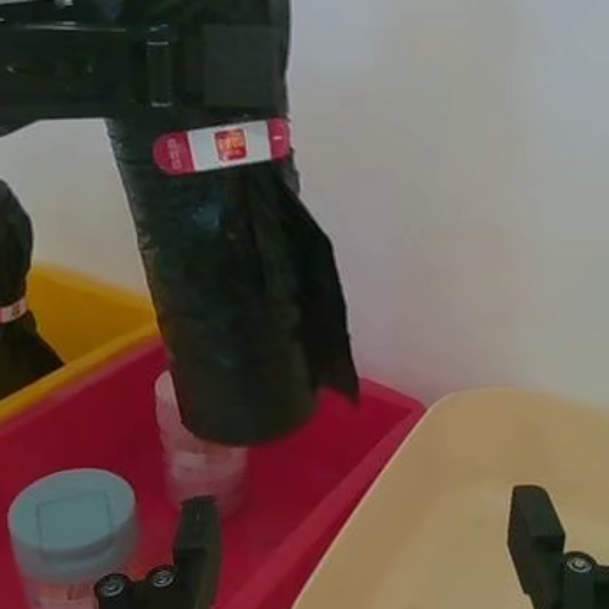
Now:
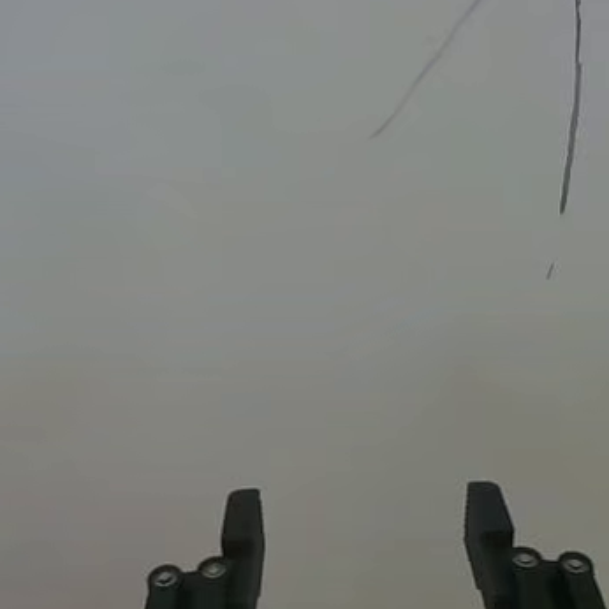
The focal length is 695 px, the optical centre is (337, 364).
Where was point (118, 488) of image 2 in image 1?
[391, 170]
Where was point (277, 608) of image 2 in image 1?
[493, 333]
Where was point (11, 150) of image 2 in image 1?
out of view
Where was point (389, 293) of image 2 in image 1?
out of view
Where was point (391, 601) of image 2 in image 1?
[608, 359]
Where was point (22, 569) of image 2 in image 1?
hidden
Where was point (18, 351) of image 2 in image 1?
[350, 0]
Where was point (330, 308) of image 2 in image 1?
out of view
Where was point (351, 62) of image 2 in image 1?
out of view
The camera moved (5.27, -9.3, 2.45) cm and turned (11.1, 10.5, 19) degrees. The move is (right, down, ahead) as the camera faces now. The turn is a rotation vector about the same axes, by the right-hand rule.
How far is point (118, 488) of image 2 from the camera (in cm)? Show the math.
In image 1: (391, 170)
Lens distortion: small
Without the rotation = (391, 170) rotated by (-11.1, -10.5, -19) degrees = (223, 320)
Shift in y = 320 - 488 = -168 px
Pixels from centre = 320 - 364 = -44 px
Depth = (focal length * move down - pixels from centre * move ahead) / shift = (695 * (-9.3) - (-44) * 2.45) / (-168) = (-6463.5 - (-107.8)) / (-168) = -6355.7 / (-168) = 37.8 cm
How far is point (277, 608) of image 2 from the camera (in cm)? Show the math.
In image 1: (493, 333)
Lens distortion: small
Without the rotation = (493, 333) rotated by (-11.1, -10.5, -19) degrees = (369, 438)
Shift in y = 438 - 608 = -170 px
Pixels from centre = 438 - 364 = 74 px
Depth = (focal length * move down - pixels from centre * move ahead) / shift = (695 * (-9.3) - 74 * 2.45) / (-170) = (-6463.5 - 181.3) / (-170) = -6644.8 / (-170) = 39.1 cm
